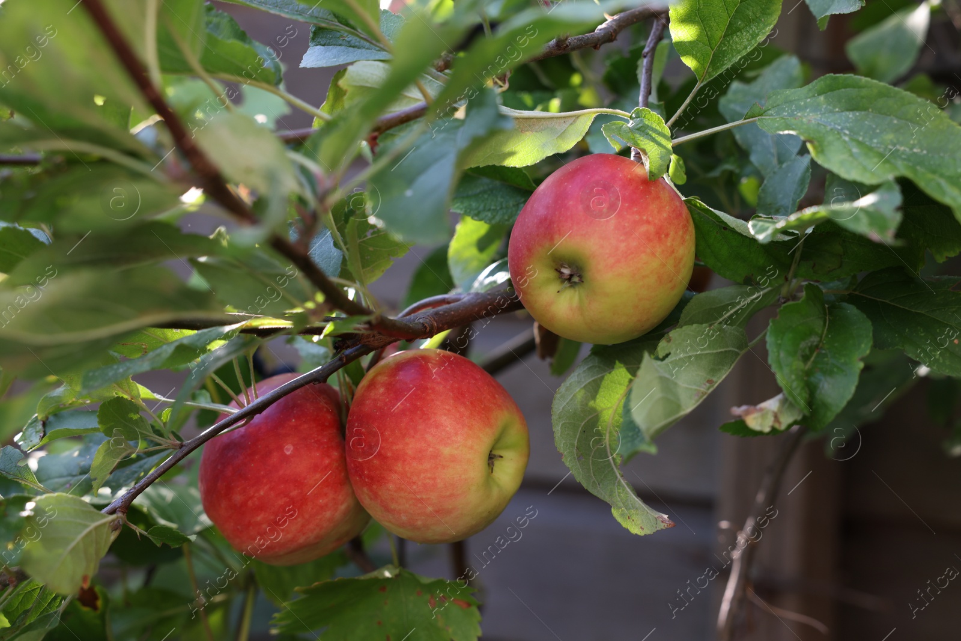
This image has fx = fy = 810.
What's the span of the apple cluster along its longest direction?
Answer: approximately 0.126 metres
From this photo, how wide is the apple near column 435, row 445?
Answer: approximately 0.072 metres
What distance separates the apple near column 435, row 445 from the camera?
Answer: approximately 0.294 metres
